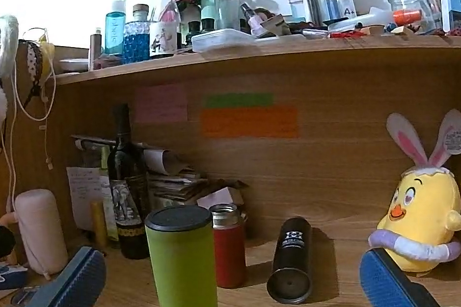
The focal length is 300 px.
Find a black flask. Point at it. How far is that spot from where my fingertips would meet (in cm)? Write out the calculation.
Where the fingertips would meet: at (234, 249), depth ≈ 12.9 cm
Black flask: at (292, 260), depth ≈ 41.1 cm
Forward = object depth − fingertip depth = 41.1 − 12.9 = 28.2 cm
Right of the fingertips ≈ 8.6 cm
Down from the fingertips ≈ 9.7 cm
Straight-line distance = √(forward² + right² + down²) = √(28.2² + 8.6² + 9.7²) = 31.0 cm
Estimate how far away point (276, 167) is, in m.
0.621
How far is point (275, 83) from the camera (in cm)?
58.2
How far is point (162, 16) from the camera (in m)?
0.448
